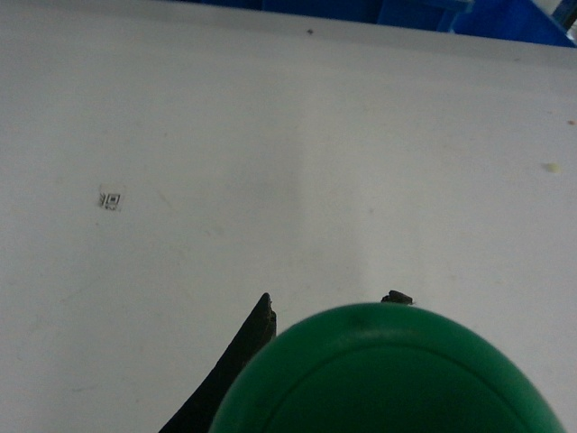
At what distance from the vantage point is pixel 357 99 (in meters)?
0.30

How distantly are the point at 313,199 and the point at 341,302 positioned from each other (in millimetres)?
73

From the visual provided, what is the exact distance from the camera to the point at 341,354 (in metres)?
0.06

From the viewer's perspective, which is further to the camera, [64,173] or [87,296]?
[64,173]

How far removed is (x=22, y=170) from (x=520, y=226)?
33.9cm

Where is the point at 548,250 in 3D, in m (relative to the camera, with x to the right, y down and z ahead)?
(0.173, 0.019, 0.243)

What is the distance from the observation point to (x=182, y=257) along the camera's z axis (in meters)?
0.21

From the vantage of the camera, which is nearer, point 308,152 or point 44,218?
point 44,218

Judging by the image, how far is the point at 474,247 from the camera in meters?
0.24

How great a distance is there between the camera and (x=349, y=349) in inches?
2.51

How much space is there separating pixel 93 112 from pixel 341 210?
0.20 meters

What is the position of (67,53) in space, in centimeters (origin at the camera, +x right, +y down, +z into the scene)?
(-18.7, -14.0, 29.7)

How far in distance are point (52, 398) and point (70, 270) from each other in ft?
0.22

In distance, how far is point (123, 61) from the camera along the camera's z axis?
298mm

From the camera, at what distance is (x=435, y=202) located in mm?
255

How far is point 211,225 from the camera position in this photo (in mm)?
228

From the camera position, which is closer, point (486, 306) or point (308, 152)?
point (486, 306)

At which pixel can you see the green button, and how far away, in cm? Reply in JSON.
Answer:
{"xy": [387, 380], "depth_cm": 6.0}
